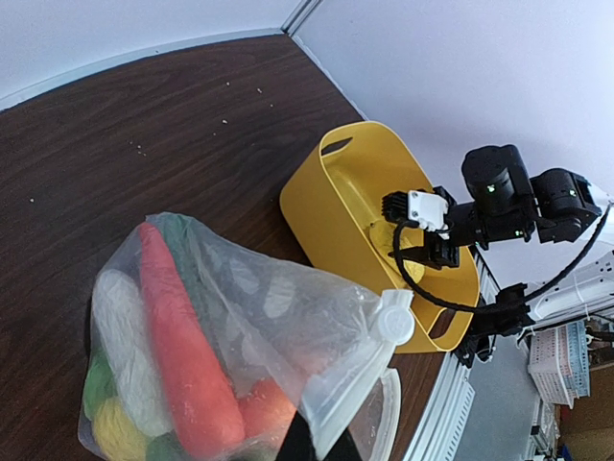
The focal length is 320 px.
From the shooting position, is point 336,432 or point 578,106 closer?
point 336,432

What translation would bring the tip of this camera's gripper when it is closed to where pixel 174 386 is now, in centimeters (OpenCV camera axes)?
(-8.2, 3.1, 6.9)

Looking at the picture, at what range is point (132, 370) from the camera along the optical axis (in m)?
0.17

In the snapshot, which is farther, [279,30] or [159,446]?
[279,30]

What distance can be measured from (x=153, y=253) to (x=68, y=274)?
120mm

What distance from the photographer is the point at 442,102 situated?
1.974ft

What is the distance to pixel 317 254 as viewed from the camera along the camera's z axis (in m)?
0.40

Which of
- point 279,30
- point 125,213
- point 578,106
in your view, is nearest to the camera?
point 125,213

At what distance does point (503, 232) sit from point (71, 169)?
504 millimetres

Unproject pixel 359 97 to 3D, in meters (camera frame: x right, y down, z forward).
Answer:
(0.102, -0.328, 0.690)

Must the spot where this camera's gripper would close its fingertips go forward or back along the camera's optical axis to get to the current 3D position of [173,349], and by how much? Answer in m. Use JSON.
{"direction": "forward", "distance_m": 0.078}

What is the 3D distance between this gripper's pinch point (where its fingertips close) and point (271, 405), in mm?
96

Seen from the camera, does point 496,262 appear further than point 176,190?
Yes

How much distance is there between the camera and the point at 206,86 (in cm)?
43.5

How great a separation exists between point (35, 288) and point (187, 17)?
0.45 meters

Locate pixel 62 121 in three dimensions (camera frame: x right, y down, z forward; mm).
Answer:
(-299, -141, 285)

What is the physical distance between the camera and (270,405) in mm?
174

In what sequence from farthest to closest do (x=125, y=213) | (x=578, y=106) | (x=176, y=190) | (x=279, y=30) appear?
1. (x=279, y=30)
2. (x=578, y=106)
3. (x=176, y=190)
4. (x=125, y=213)

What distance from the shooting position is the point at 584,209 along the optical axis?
0.886 ft

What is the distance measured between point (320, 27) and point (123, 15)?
1.514 feet

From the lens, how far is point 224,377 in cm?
17.5

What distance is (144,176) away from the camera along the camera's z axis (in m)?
0.33

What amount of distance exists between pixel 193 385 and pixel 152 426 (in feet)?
0.15

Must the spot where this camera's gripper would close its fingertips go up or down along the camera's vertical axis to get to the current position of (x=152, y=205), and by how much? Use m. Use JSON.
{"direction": "up", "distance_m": 0.092}

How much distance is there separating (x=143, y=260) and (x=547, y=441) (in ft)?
3.72

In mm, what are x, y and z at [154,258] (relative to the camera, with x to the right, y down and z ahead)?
(-119, 14, 220)

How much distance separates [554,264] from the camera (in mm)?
664
